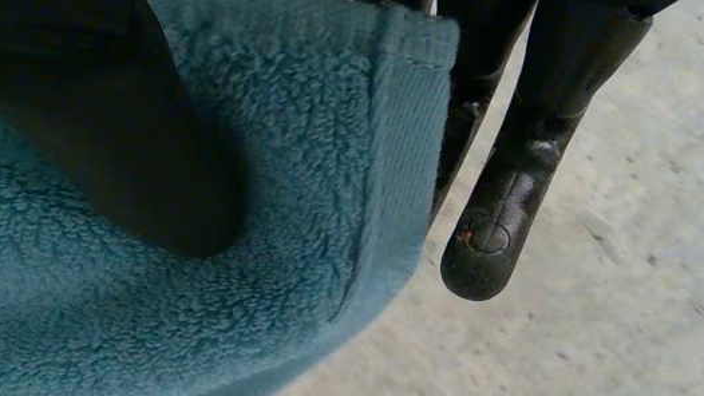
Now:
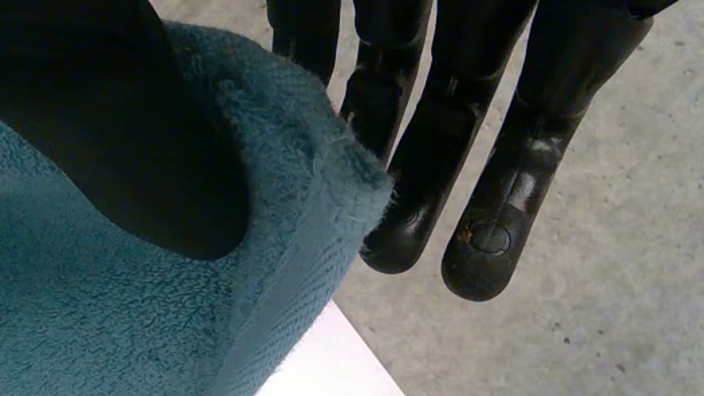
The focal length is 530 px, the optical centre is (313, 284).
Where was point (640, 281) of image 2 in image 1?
out of view
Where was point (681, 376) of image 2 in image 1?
out of view
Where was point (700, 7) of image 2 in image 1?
[611, 327]
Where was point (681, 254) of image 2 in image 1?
out of view
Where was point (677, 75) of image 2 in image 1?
[601, 384]
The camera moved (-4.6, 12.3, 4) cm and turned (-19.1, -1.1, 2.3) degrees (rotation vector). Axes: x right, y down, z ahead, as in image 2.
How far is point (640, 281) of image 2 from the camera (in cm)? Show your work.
In image 1: out of view, so can't triangulate
Estimated depth: about 61.7 cm
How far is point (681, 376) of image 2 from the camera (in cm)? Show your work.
In image 1: out of view, so can't triangulate
Estimated depth: about 63.4 cm
